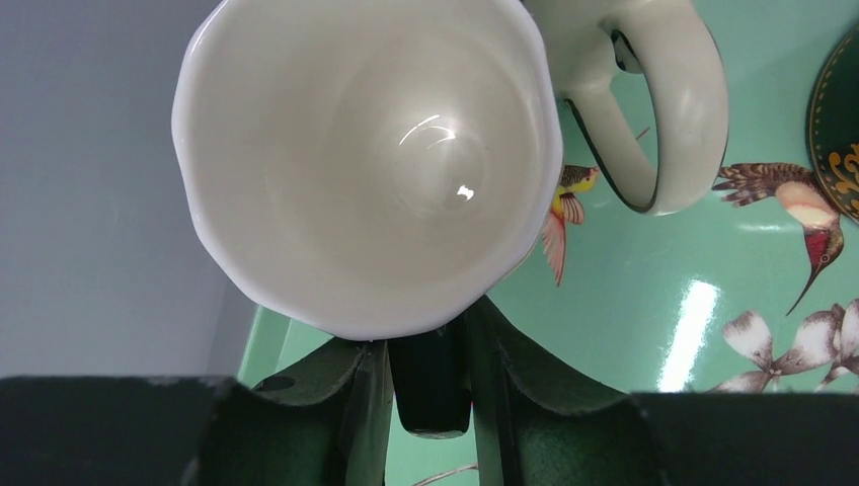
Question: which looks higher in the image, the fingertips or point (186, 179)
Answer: point (186, 179)

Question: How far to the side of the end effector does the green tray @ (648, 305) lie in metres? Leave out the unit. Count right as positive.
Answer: +0.093

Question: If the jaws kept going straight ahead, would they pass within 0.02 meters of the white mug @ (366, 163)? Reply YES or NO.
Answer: NO

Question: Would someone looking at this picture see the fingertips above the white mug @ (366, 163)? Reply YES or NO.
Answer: NO

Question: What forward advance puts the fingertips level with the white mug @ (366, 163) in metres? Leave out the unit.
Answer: 0.025

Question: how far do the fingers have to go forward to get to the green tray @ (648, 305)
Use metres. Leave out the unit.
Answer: 0.020

